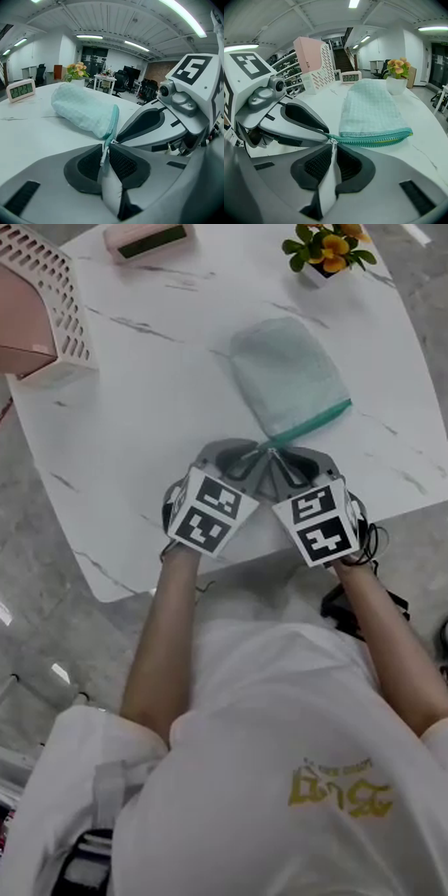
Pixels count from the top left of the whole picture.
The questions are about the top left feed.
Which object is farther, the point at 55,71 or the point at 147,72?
the point at 147,72

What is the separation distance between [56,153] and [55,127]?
6.3 centimetres

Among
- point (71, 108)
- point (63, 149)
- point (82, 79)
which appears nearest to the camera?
point (63, 149)

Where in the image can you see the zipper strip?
[105,153]

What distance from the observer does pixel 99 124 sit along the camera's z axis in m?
0.13

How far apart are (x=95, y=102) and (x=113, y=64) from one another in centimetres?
470.4

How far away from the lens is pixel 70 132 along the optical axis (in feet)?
0.39

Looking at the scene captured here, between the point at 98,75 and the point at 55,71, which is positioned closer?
the point at 98,75

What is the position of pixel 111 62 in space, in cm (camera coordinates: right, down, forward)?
(1.5, -319.0, 370.6)

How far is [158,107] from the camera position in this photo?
108mm

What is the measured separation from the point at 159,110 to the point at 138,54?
5051mm

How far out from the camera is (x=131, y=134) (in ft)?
0.39

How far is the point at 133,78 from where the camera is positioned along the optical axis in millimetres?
4003

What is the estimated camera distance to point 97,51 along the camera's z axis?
3.32m

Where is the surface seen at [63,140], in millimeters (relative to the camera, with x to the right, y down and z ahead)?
(-89, 54, 98)

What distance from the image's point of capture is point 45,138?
0.09m

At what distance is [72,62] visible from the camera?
2.75m

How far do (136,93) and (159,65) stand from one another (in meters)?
2.22
